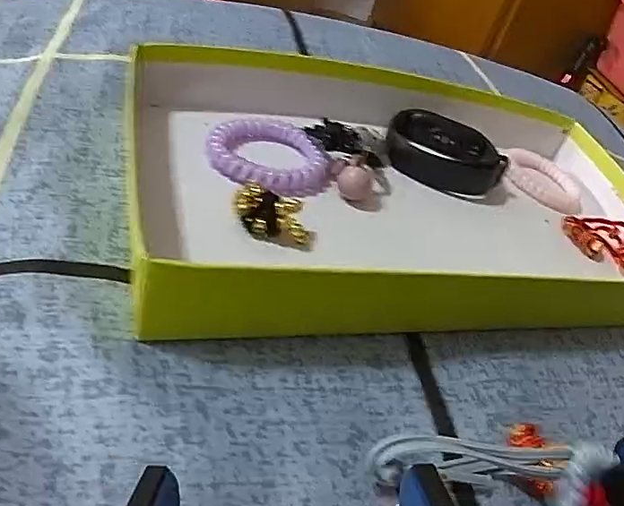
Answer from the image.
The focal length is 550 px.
- The point at [515, 223] — depth (inches)? A rough figure will do. Answer in JSON.
- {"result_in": 11}
- Point to a red knot, then give the depth in inches. Answer in JSON.
- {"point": [601, 240], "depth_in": 11}
- Depth of the green tray at pixel [385, 303] from the viewer (inches)? A rough figure will do. Answer in JSON.
- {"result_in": 7}
